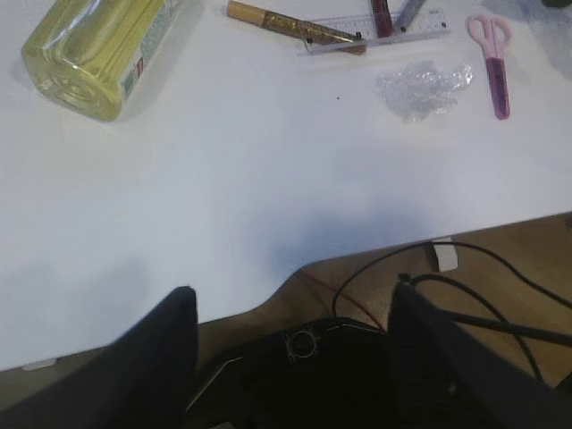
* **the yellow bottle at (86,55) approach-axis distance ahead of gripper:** 185 mm
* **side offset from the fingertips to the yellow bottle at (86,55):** left 127 mm
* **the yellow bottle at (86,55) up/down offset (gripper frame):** up 58 mm
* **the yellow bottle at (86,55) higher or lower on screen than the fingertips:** higher
